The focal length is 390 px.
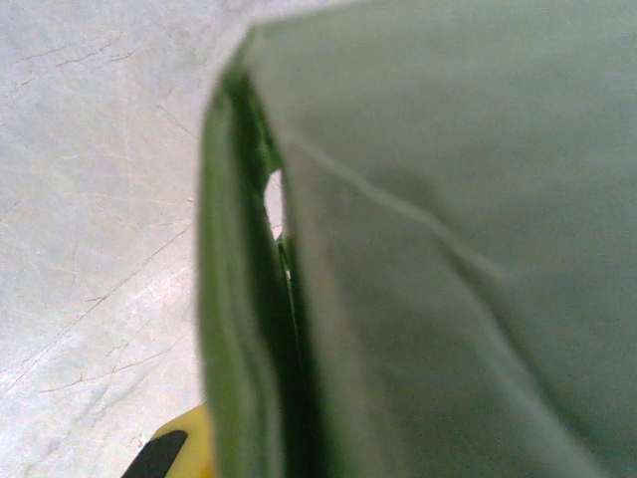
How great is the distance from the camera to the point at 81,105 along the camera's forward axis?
0.507 feet

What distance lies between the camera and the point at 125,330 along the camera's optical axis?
19.2cm

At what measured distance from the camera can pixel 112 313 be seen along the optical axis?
0.184m

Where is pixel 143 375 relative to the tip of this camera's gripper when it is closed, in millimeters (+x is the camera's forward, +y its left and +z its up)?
(112, 90, -36)

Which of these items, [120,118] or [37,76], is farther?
[120,118]

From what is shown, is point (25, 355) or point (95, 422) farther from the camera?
point (95, 422)

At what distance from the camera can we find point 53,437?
0.176 m

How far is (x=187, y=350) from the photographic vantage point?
224 mm

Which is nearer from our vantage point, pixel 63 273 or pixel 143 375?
pixel 63 273

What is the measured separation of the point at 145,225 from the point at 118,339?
5.7cm

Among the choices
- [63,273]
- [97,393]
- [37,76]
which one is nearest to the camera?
[37,76]

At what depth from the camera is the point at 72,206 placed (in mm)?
161

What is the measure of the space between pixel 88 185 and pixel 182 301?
7.9cm

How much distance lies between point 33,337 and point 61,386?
0.029 m

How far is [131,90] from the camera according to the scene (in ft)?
0.551

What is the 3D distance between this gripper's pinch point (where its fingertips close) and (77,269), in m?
0.129

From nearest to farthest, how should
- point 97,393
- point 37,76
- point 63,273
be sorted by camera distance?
point 37,76
point 63,273
point 97,393

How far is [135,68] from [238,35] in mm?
61

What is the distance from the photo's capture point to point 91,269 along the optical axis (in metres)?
0.172

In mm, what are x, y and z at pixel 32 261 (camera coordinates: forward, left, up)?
(154, 112, -8)

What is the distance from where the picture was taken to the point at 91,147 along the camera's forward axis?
0.161 m

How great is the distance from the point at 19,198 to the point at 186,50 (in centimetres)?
9.7

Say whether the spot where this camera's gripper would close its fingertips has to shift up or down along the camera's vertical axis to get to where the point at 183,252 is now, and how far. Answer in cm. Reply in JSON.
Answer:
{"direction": "up", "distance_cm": 2.9}

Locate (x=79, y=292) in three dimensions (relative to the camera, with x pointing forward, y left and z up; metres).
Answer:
(0.170, 0.103, -0.023)

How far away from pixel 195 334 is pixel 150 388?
36mm

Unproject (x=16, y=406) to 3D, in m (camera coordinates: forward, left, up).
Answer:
(0.161, 0.124, -0.069)
